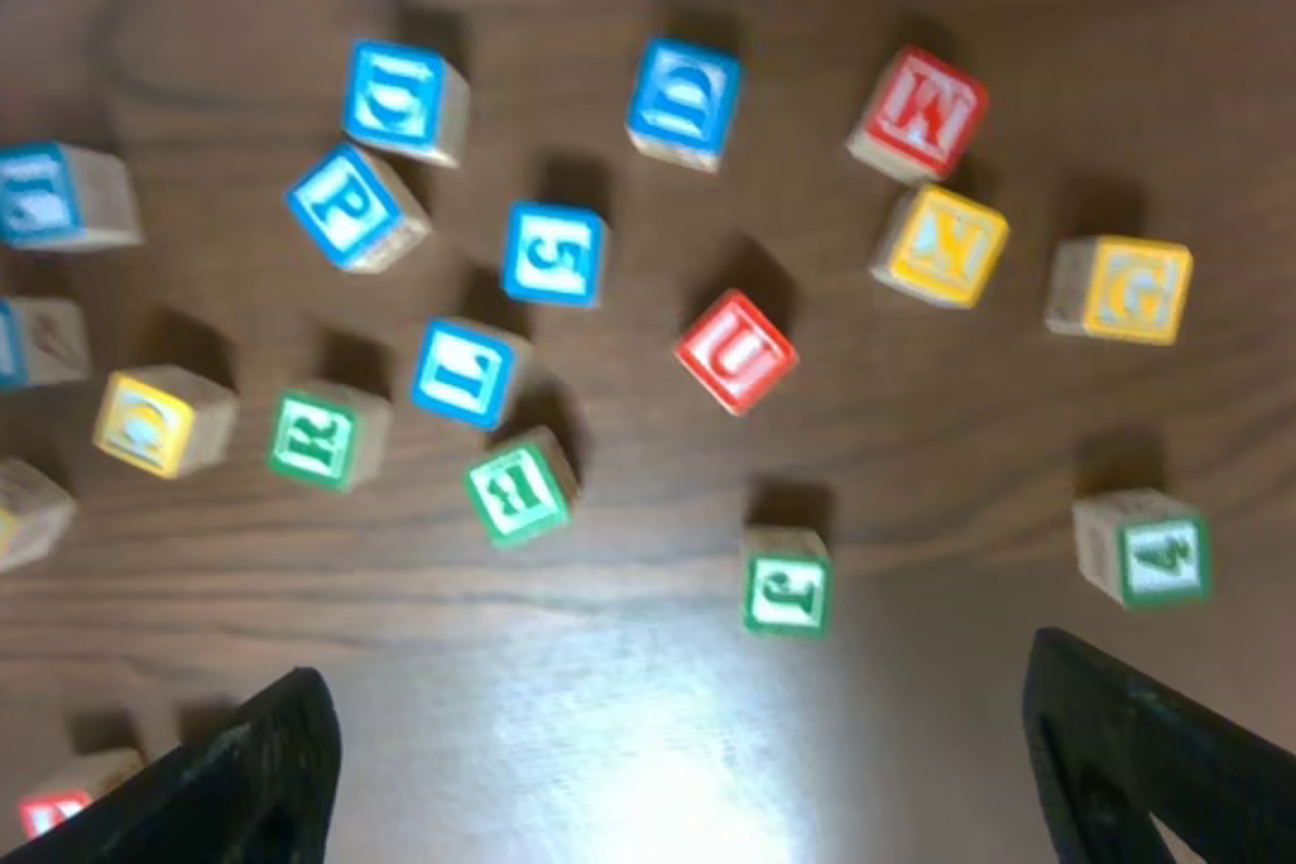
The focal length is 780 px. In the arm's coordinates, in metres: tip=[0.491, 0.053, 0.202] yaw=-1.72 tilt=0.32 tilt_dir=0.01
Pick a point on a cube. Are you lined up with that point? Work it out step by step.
Cube: pixel (1138, 531)
Spot straight below the gripper: (685, 459)
Error right in the image: about 0.157 m
Error up in the image: about -0.019 m
Image right, in the arm's axes = (cos(yaw), sin(yaw)) = (cos(-1.72), sin(-1.72)) = (-0.149, -0.989)
Image up, in the arm's axes = (-sin(yaw), cos(yaw)) = (0.989, -0.149)
Move = error right * image right + error up * image up = 0.157 * (-0.149, -0.989) + (-0.019) * (0.989, -0.149) = (-0.042, -0.152) m
Goal = tip + move = (0.491, 0.053) + (-0.042, -0.152) = (0.449, -0.099) m
Distance to move = sqrt((-0.042)^2 + (-0.152)^2) = 0.158 m
Lined up (within 0.02 m)? 0.158 >= 0.02, so no
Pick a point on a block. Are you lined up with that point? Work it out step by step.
Block: pixel (1119, 274)
Spot straight below the gripper: (685, 459)
Error right in the image: about 0.141 m
Error up in the image: about 0.068 m
Image right, in the arm's axes = (cos(yaw), sin(yaw)) = (cos(-1.72), sin(-1.72)) = (-0.149, -0.989)
Image up, in the arm's axes = (-sin(yaw), cos(yaw)) = (0.989, -0.149)
Move = error right * image right + error up * image up = 0.141 * (-0.149, -0.989) + 0.068 * (0.989, -0.149) = (0.046, -0.150) m
Goal = tip + move = (0.491, 0.053) + (0.046, -0.150) = (0.537, -0.097) m
Distance to move = sqrt(0.046^2 + (-0.150)^2) = 0.157 m
Lined up (within 0.02 m)? 0.157 >= 0.02, so no
